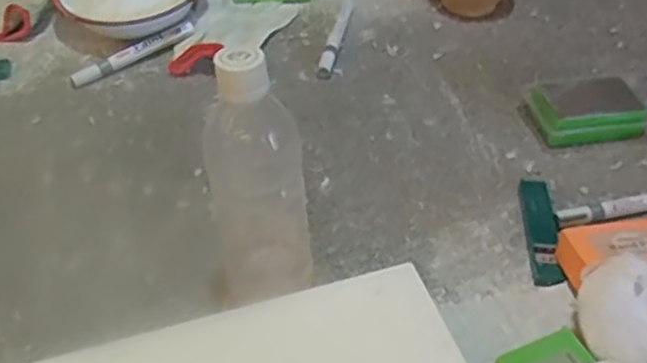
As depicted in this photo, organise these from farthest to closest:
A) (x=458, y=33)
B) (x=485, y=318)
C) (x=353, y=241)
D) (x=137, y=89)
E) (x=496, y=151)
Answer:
(x=458, y=33)
(x=137, y=89)
(x=496, y=151)
(x=353, y=241)
(x=485, y=318)

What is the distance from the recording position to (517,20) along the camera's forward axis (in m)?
0.83

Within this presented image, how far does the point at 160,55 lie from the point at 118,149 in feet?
0.50

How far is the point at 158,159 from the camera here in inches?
25.78

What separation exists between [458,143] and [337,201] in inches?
5.49

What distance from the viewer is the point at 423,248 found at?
0.59 metres

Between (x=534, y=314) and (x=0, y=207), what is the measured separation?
0.44m

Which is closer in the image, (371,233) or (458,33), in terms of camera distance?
(371,233)

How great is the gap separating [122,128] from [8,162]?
10.5cm

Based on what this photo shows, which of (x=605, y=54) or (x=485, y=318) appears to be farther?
(x=605, y=54)

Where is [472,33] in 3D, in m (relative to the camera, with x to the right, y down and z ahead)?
(0.170, -0.169, 0.816)

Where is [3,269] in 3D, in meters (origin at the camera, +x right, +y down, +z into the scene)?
(-0.250, 0.069, 0.566)

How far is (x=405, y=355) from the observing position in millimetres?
474

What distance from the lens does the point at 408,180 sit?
2.120 feet

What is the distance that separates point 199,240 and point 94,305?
3.66 inches

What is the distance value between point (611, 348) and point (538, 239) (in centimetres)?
13.2

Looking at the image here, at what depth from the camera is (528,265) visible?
22.33 inches

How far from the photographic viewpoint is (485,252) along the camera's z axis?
58.3 cm

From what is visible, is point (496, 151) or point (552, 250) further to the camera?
point (496, 151)

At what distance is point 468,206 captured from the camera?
2.043ft

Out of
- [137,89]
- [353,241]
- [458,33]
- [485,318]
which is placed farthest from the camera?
[458,33]

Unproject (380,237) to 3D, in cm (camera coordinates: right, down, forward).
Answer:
(4.8, 4.7, 59.6)

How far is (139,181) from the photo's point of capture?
0.63 metres
